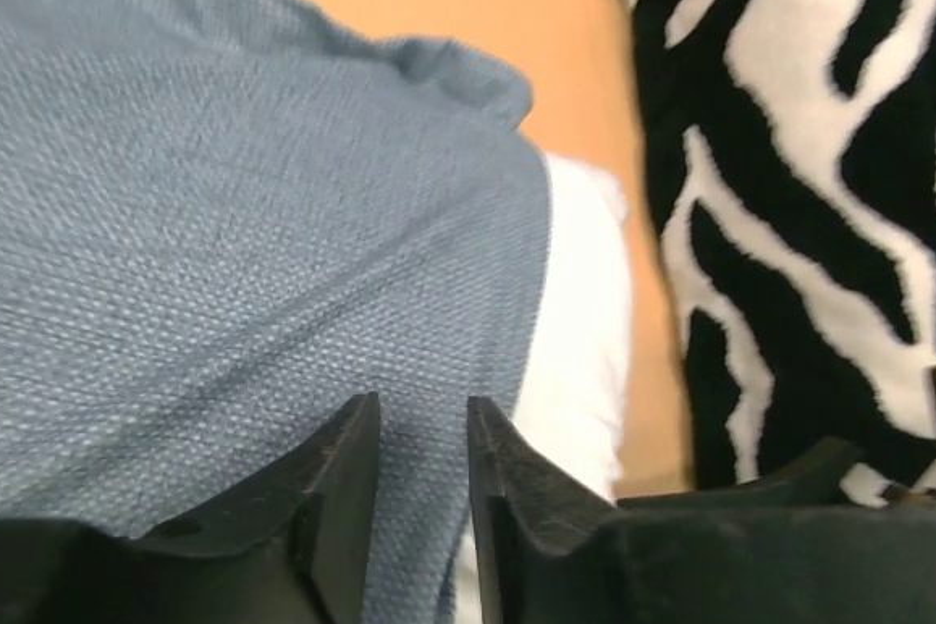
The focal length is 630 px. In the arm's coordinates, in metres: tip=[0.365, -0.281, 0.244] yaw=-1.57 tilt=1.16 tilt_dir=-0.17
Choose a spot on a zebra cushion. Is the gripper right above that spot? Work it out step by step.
Zebra cushion: pixel (796, 62)
Spot straight below the gripper: (396, 417)
Gap right in the image ≈ 0.286 m
Gap up in the image ≈ 0.244 m
Image right, in the arm's axes = (cos(yaw), sin(yaw)) = (cos(-1.57), sin(-1.57)) = (0.001, -1.000)
Image up, in the arm's axes = (-sin(yaw), cos(yaw)) = (1.000, 0.001)
Move = gap right × image right + gap up × image up = 0.286 × (0.001, -1.000) + 0.244 × (1.000, 0.001) = (0.244, -0.286) m
Target = tip + move = (0.365, -0.281) + (0.244, -0.286) = (0.609, -0.567) m
Distance to move = √(0.244² + (-0.286)²) = 0.376 m
Lined up (within 0.02 m)? 0.376 ≥ 0.02, so no
